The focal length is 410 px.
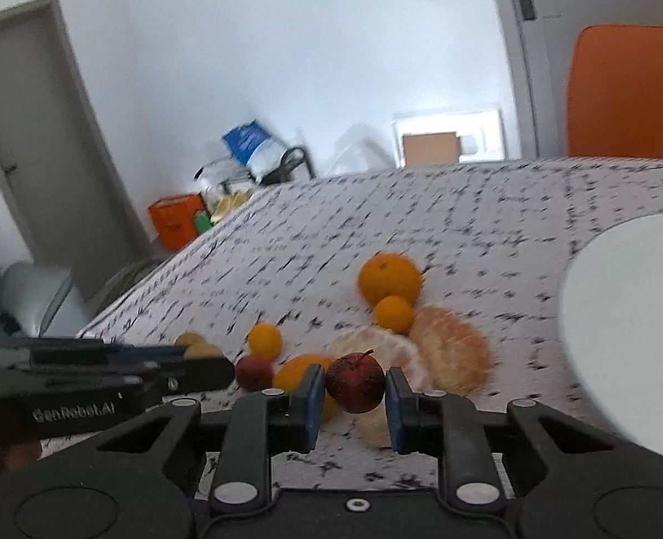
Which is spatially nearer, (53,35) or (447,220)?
(447,220)

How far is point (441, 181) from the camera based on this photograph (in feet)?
1.468

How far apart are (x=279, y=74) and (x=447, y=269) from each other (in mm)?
1806

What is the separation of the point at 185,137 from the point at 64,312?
4.217ft

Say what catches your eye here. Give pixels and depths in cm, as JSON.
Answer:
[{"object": "small dark red fruit", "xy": [355, 382], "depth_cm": 12.5}]

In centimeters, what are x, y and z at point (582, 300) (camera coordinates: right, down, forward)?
(12.9, 1.5, 18.4)

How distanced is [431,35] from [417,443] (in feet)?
5.547

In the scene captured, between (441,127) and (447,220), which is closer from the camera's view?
(447,220)

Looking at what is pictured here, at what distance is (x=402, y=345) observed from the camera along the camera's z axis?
21.7 cm

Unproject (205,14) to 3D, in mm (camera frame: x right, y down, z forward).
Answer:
(-664, -1294, 1746)

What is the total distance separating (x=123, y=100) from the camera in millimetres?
2271

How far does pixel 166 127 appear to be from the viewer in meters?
2.254

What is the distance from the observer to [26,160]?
1.968m

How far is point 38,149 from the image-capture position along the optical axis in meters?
2.026

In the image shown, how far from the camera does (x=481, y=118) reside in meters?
1.504

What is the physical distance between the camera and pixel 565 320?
16.9cm

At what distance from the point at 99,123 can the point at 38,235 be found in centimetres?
87.6

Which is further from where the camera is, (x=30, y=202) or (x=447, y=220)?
(x=30, y=202)
